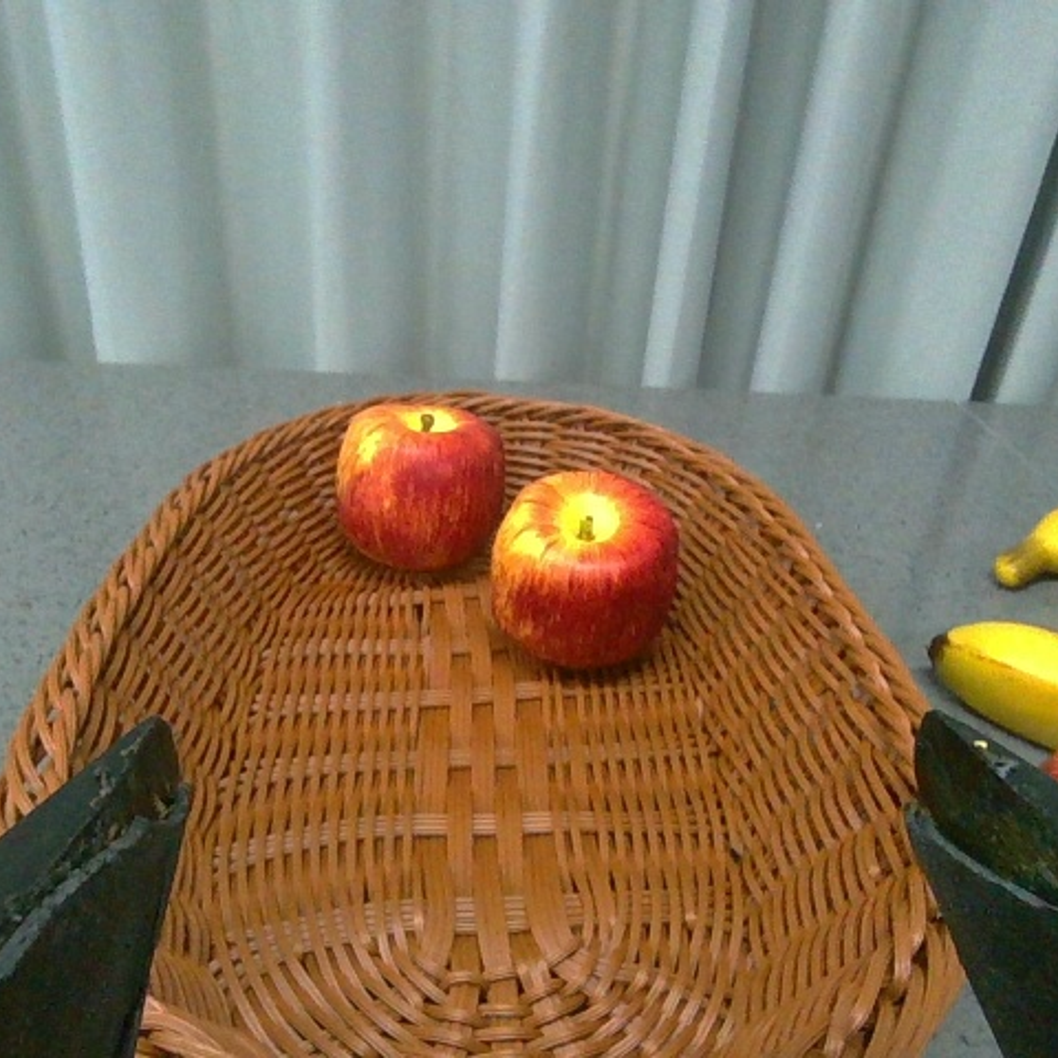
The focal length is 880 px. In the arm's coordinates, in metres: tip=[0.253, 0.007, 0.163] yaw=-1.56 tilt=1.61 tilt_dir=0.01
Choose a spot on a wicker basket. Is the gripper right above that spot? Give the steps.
Wicker basket: pixel (459, 847)
Spot straight below the gripper: below the image
Gap right in the image ≈ -0.001 m
Gap up in the image ≈ 0.111 m
Image right, in the arm's axes = (cos(yaw), sin(yaw)) = (cos(-1.56), sin(-1.56)) = (0.011, -1.000)
Image up, in the arm's axes = (-sin(yaw), cos(yaw)) = (1.000, 0.011)
Move = gap right · image right + gap up · image up = -0.001 · (0.011, -1.000) + 0.111 · (1.000, 0.011) = (0.111, 0.002) m
Goal = tip + move = (0.253, 0.007) + (0.111, 0.002) = (0.364, 0.009) m
Distance to move = √(0.111² + 0.002²) = 0.111 m
Lined up (within 0.02 m)? 0.111 ≥ 0.02, so no
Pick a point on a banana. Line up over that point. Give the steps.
Banana: pixel (1056, 688)
Spot straight below the gripper: below the image
Gap right in the image ≈ 0.213 m
Gap up in the image ≈ 0.172 m
Image right, in the arm's axes = (cos(yaw), sin(yaw)) = (cos(-1.56), sin(-1.56)) = (0.011, -1.000)
Image up, in the arm's axes = (-sin(yaw), cos(yaw)) = (1.000, 0.011)
Move = gap right · image right + gap up · image up = 0.213 · (0.011, -1.000) + 0.172 · (1.000, 0.011) = (0.174, -0.211) m
Goal = tip + move = (0.253, 0.007) + (0.174, -0.211) = (0.427, -0.204) m
Distance to move = √(0.174² + (-0.211)²) = 0.273 m
Lined up before moving (within 0.02 m)? 0.273 ≥ 0.02, so no
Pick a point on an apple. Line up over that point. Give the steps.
Apple: pixel (587, 541)
Spot straight below the gripper: below the image
Gap right in the image ≈ 0.041 m
Gap up in the image ≈ 0.187 m
Image right, in the arm's axes = (cos(yaw), sin(yaw)) = (cos(-1.56), sin(-1.56)) = (0.011, -1.000)
Image up, in the arm's axes = (-sin(yaw), cos(yaw)) = (1.000, 0.011)
Move = gap right · image right + gap up · image up = 0.041 · (0.011, -1.000) + 0.187 · (1.000, 0.011) = (0.187, -0.039) m
Goal = tip + move = (0.253, 0.007) + (0.187, -0.039) = (0.440, -0.032) m
Distance to move = √(0.187² + (-0.039)²) = 0.191 m
Lined up before moving (within 0.02 m)? 0.191 ≥ 0.02, so no
